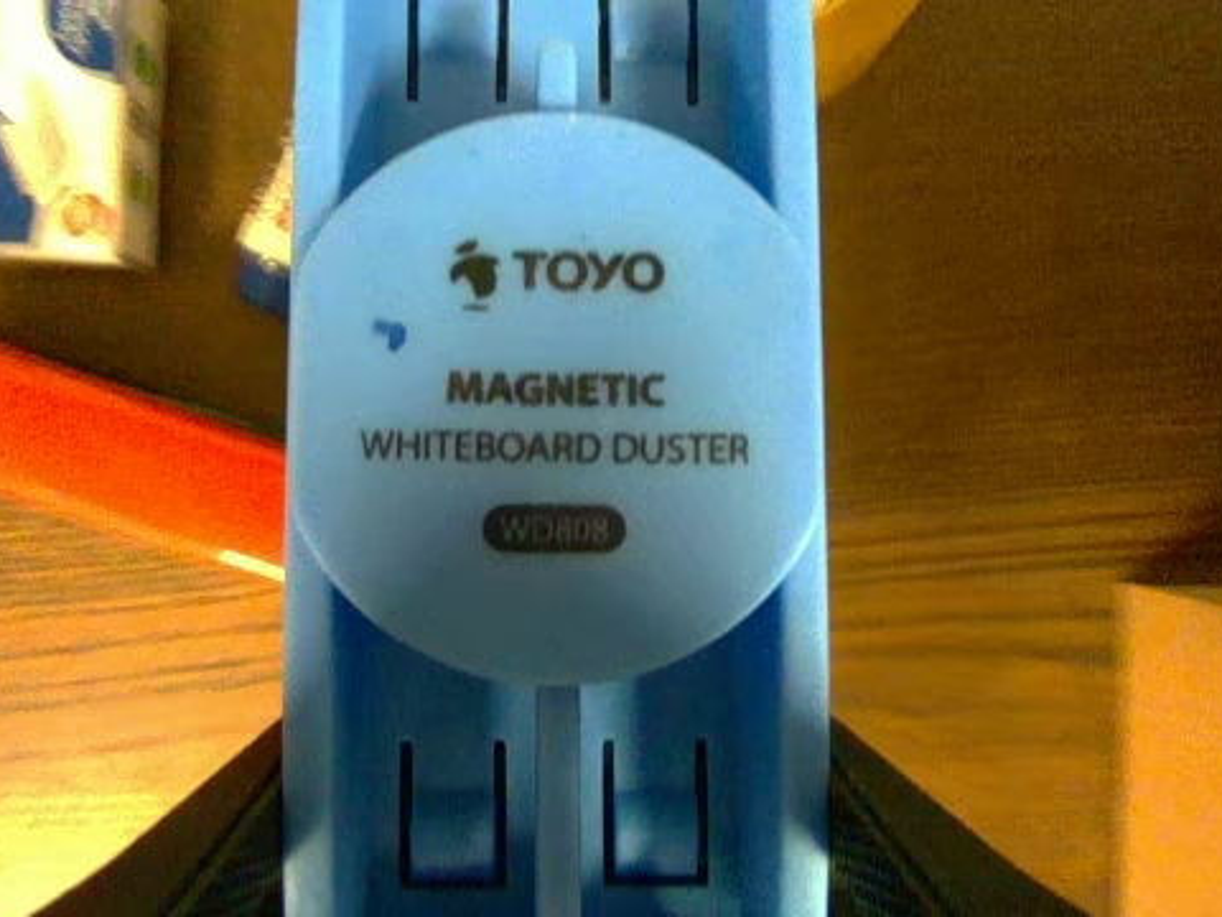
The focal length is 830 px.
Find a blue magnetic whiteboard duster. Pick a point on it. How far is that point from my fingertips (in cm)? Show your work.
Where the fingertips would meet: at (559, 754), depth ≈ 9.5 cm
Blue magnetic whiteboard duster: at (556, 737), depth ≈ 8.2 cm
Ahead = object depth - fingertip depth = 8.2 - 9.5 = -1.3 cm
Right of the fingertips ≈ 0.0 cm
Down from the fingertips ≈ -0.6 cm
Straight-line distance = sqrt(ahead^2 + right^2 + down^2) = sqrt((-1.3)^2 + 0.0^2 + (-0.6)^2) = 1.4 cm
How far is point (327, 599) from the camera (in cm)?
7.9
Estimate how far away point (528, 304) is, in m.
0.076
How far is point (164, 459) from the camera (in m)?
0.128
